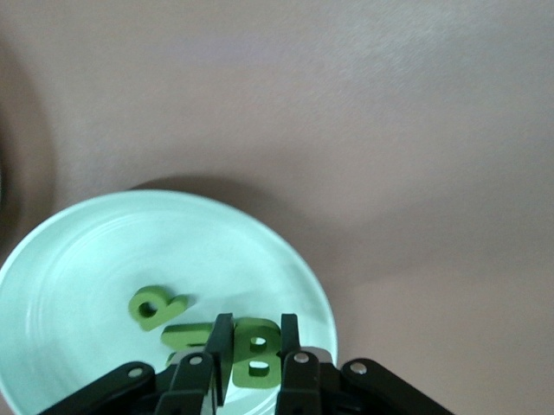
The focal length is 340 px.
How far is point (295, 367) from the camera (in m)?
0.111
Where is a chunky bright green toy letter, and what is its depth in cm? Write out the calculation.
Position in the image: (152, 307)
Edges: (149, 286), (167, 322)
Span in the image = sqrt((167 - 149)^2 + (322 - 286)^2) = 40 px
Physical span: about 2.4 cm
Distance from the camera = focal length * physical span / span in the image = 340 * 2.4 / 40 = 20.4 cm
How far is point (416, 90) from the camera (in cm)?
18.3
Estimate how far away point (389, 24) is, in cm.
17.4
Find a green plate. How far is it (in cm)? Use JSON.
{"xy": [70, 280], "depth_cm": 20.1}
